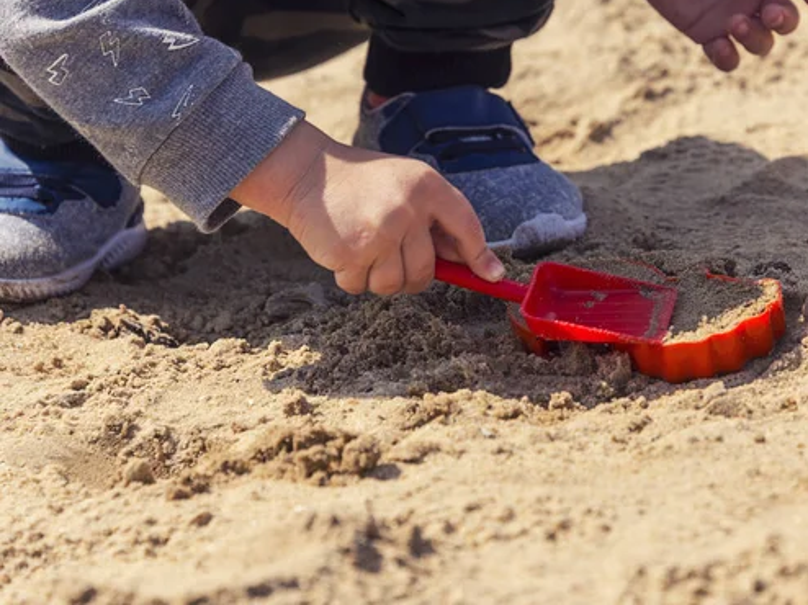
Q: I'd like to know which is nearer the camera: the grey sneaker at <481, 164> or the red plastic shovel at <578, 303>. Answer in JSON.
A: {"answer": "red plastic shovel"}
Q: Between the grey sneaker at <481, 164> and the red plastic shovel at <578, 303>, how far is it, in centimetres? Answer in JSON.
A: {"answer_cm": 15.8}
